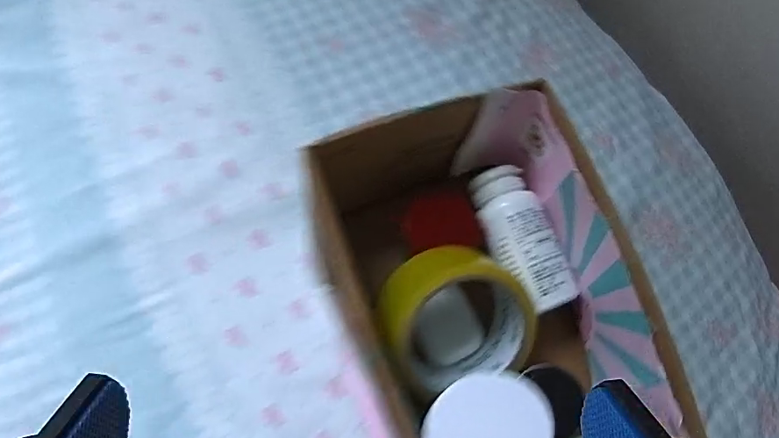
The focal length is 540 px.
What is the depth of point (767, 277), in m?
0.431
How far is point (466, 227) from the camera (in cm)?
35.7
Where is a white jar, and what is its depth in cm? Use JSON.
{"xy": [515, 224], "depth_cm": 35.4}
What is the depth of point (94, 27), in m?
0.447
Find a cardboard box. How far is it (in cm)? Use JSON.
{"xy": [364, 172], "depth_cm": 35.5}
